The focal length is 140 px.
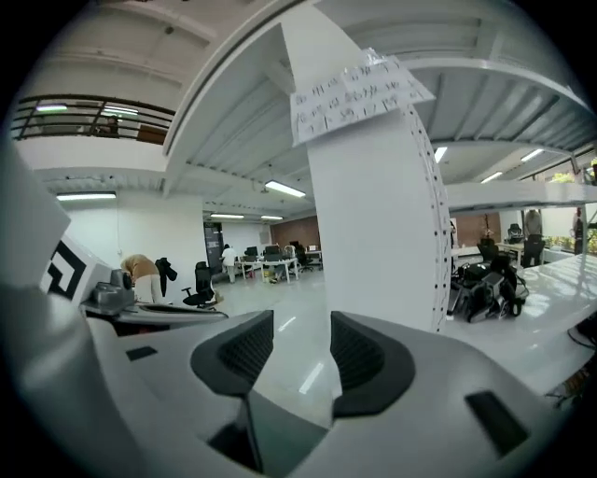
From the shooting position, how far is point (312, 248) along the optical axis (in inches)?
221.59

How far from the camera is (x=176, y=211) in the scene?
253.9 centimetres

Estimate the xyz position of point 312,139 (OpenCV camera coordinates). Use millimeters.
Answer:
(22, -217, 260)

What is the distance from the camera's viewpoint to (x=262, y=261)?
464.4 centimetres

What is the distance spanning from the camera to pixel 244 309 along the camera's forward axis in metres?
2.814

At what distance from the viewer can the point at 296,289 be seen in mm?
3747

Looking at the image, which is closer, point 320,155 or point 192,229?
point 320,155

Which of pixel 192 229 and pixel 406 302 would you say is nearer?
pixel 406 302

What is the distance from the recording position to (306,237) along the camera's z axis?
555.5 centimetres

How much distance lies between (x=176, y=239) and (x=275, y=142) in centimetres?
289.6

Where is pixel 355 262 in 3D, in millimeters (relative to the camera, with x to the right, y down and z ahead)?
(98, 39, 248)

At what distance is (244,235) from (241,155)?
3856 mm

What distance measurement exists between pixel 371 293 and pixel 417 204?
0.174 meters

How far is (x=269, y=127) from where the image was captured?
1.505m

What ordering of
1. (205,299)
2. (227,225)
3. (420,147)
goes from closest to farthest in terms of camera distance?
1. (420,147)
2. (205,299)
3. (227,225)

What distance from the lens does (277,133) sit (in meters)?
1.638

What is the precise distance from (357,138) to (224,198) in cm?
429.9
